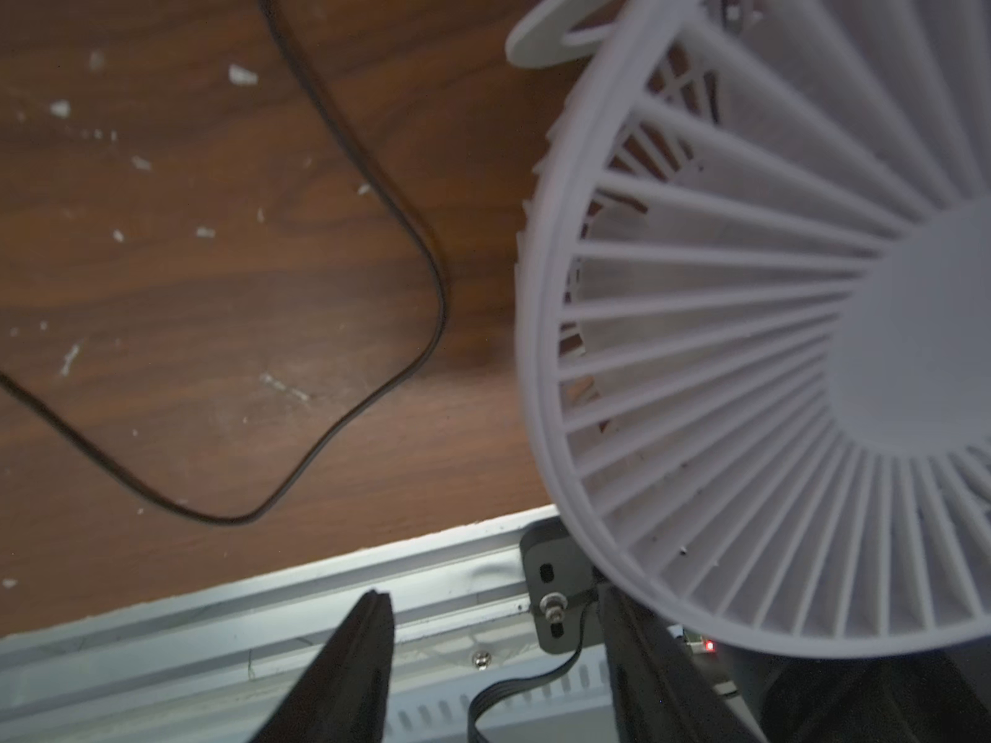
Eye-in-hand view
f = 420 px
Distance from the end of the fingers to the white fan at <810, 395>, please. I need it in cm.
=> approx 7.7 cm
